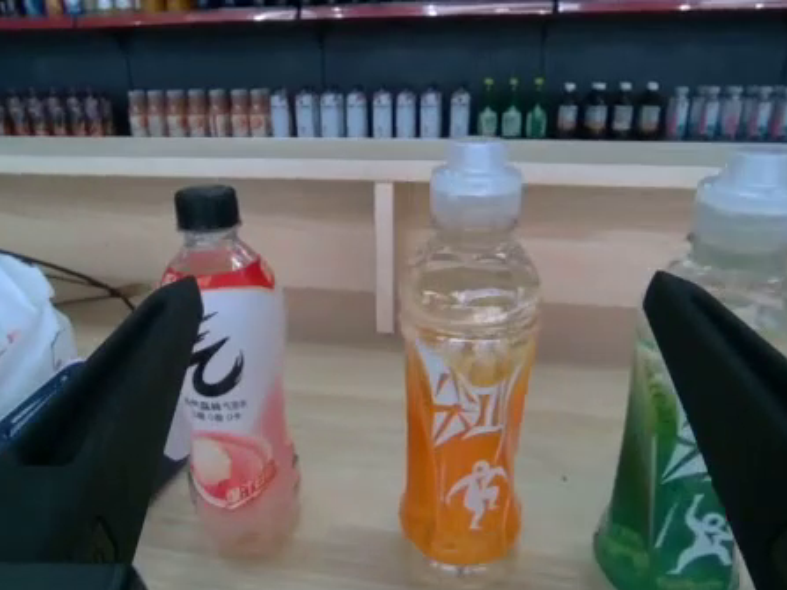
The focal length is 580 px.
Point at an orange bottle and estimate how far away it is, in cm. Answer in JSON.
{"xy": [470, 289], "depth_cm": 24.8}
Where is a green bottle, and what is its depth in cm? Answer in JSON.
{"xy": [486, 117], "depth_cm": 194.5}
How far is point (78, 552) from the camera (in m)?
0.072
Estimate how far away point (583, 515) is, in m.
0.371
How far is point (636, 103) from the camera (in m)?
1.804
